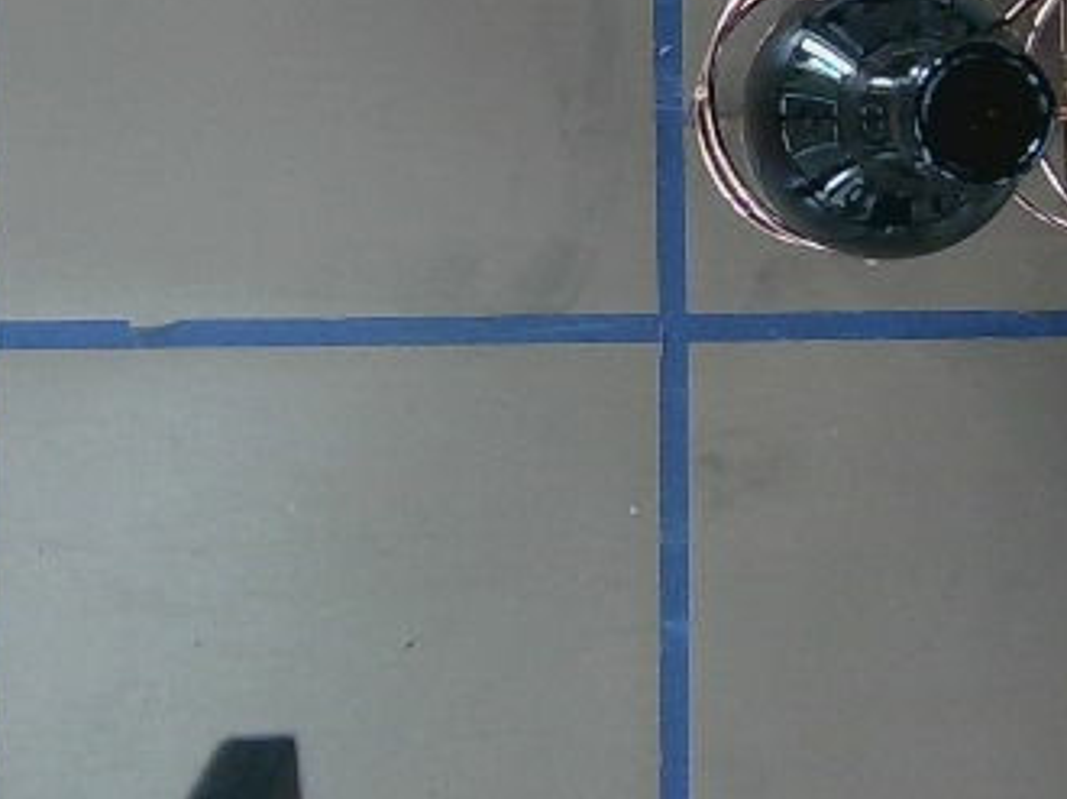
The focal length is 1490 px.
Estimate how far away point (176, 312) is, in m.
0.524
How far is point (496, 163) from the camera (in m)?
0.523
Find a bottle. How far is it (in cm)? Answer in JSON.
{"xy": [900, 111], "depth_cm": 27.8}
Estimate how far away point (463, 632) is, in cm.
52.3
